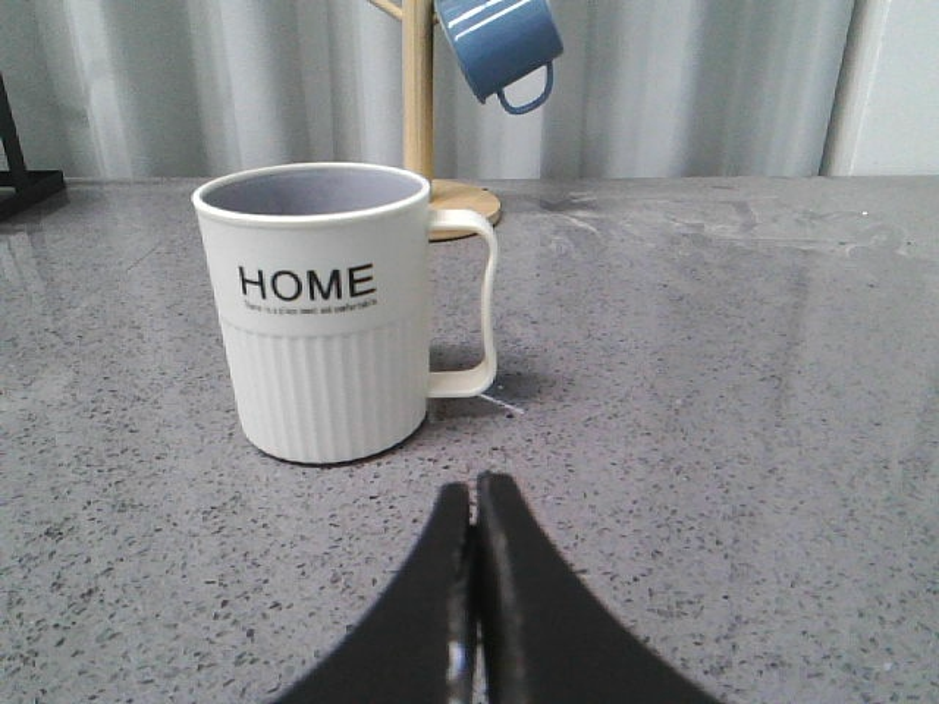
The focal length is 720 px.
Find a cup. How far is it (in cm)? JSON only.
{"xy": [314, 245], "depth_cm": 23.0}
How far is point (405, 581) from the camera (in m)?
0.083
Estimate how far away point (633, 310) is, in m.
0.403
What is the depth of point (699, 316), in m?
0.396
